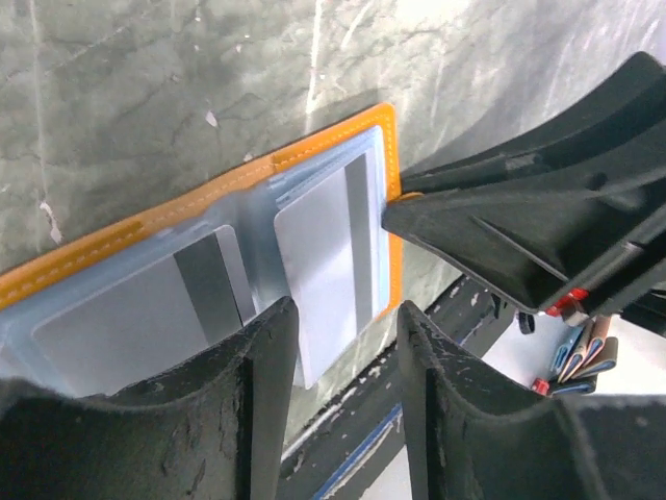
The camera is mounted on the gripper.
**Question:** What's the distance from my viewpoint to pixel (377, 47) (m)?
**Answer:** Somewhere near 0.165 m.

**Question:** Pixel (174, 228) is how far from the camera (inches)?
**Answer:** Approximately 5.1 in.

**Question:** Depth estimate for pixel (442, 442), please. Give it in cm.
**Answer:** That's 6.2 cm.

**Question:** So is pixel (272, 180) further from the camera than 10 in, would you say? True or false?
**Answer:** false

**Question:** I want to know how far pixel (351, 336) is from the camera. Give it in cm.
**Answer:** Around 20.7 cm.

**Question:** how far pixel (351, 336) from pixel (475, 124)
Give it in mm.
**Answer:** 131 mm or so.

